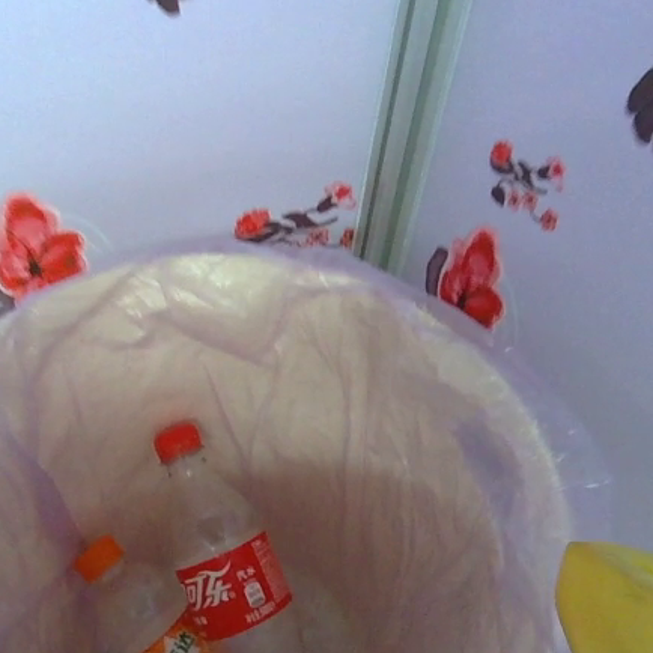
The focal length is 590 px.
<question>Suppose an object were set at the exact midpoint of the orange-capped bottle @ 143,634 and the liner. Would it show up left of the orange-capped bottle @ 143,634 in the image?</question>
<answer>No</answer>
<question>To place a cup beside the cola bottle @ 224,567 on the side away from the liner, should it go left or right of the cola bottle @ 224,567 in the image?</question>
<answer>Left</answer>
<question>Is the cola bottle @ 224,567 lost if only the left half of the frame is kept?</question>
<answer>No</answer>
